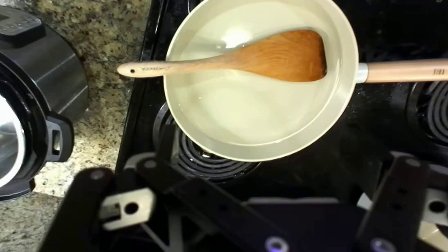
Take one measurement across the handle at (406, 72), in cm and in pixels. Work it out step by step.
Actual size ≈ 3.2 cm
Edge pixels: (406, 60), (407, 81)
Size in pixels = √((407 − 406)² + (81 − 60)²) = 21 px
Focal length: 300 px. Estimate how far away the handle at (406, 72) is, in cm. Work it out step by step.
Depth = focal length × actual size / size in pixels = 300 × 3.2 / 21 = 45.7 cm
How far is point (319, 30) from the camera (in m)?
0.457
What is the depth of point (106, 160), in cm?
64.8
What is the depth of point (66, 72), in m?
0.461
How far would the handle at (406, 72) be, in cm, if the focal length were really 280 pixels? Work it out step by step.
Depth = focal length × actual size / size in pixels = 280 × 3.2 / 21 = 42.7 cm
